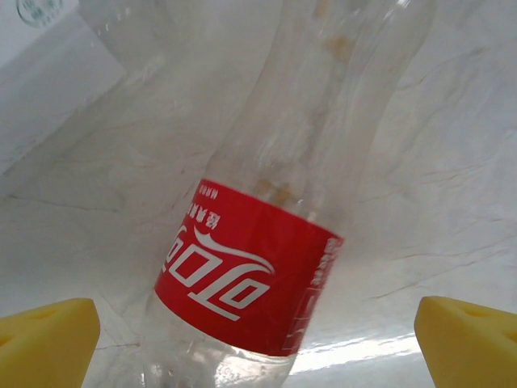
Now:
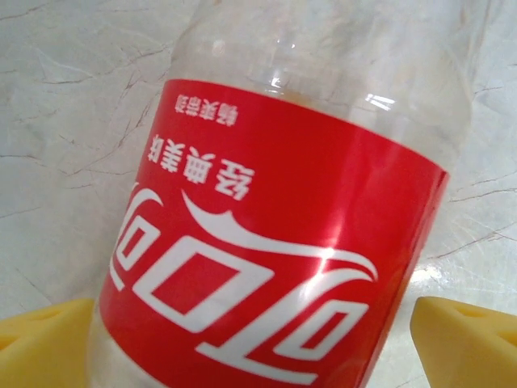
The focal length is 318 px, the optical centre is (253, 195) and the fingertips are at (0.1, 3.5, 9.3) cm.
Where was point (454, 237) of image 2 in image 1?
[389, 284]
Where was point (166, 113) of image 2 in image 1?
[196, 193]
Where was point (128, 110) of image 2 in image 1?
[180, 186]
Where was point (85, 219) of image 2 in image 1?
[143, 253]
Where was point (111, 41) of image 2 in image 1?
[175, 145]
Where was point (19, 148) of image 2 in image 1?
[109, 204]
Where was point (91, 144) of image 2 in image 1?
[154, 205]
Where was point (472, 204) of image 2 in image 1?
[401, 261]
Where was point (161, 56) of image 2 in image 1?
[205, 154]
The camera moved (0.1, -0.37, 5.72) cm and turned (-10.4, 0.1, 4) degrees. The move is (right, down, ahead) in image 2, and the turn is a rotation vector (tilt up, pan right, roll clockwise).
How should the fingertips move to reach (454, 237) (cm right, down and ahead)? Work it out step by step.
In image 1: (389, 284)
Lens distortion: small
Corrected for the turn = (389, 284) rotated by (10.4, -0.1, -4) degrees = (388, 215)
Disparity in x = 388 − 454 = -66 px
Pixels from centre = 388 − 253 = 135 px
Depth = (focal length × move right − pixels from centre × move ahead) / disparity = (318 × 0.1 − 135 × 5.72) / (-66) = (31.8 − 772.2) / (-66) = -740.4 / (-66) = 11.2 cm
Right of the camera = (x − centre x) × depth / focal length = (454 − 253) × 11.2 / 318 = 7.1 cm
Down from the camera = (y − centre y) × depth / focal length = (237 − 195) × 11.2 / 318 = 1.5 cm
Offset = (right, down, depth) − fingertips = (7.1, 1.5, 11.2) − (0.1, 3.5, 9.3) = (7.0, -2.0, 1.9) cm
Between the fingers? no
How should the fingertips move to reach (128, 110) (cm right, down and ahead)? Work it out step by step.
In image 1: (180, 186)
Lens distortion: small
Corrected for the turn = (180, 186) rotated by (10.4, -0.1, -4) degrees = (175, 133)
Disparity in x = 175 − 128 = 47 px
Pixels from centre = 175 − 253 = -78 px
Depth = (focal length × move right − pixels from centre × move ahead) / disparity = (318 × 0.1 − (-78) × 5.72) / 47 = (31.8 − (-446.16)) / 47 = 477.96 / 47 = 10.2 cm
Right of the camera = (x − centre x) × depth / focal length = (128 − 253) × 10.2 / 318 = -4.0 cm
Down from the camera = (y − centre y) × depth / focal length = (110 − 195) × 10.2 / 318 = -2.7 cm
Offset = (right, down, depth) − fingertips = (-4.0, -2.7, 10.2) − (0.1, 3.5, 9.3) = (-4.1, -6.2, 0.9) cm
Between the fingers? no
